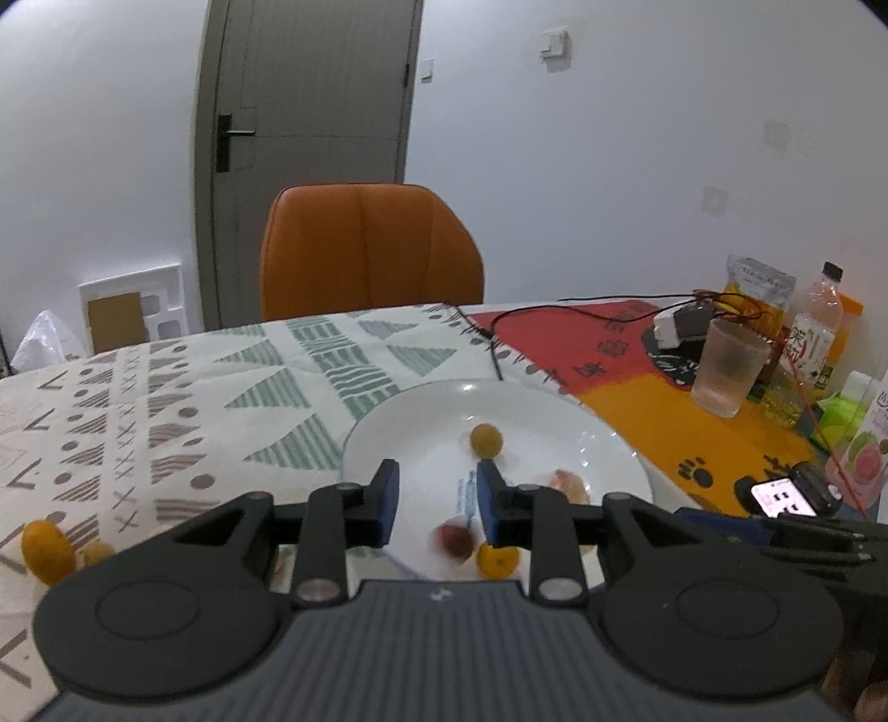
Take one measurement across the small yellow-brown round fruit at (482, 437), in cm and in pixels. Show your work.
Actual size: about 2.7 cm
Edges: (474, 427), (497, 455)
Size in pixels = sqrt((497 - 474)^2 + (455 - 427)^2) = 36 px
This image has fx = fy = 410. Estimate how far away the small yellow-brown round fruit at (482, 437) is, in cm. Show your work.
Depth = focal length * actual size / size in pixels = 410 * 2.7 / 36 = 30.8 cm
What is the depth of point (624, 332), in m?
0.601
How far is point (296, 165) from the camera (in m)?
1.384
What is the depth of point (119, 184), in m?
1.040
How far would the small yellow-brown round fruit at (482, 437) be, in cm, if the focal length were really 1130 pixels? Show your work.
Depth = focal length * actual size / size in pixels = 1130 * 2.7 / 36 = 84.8 cm
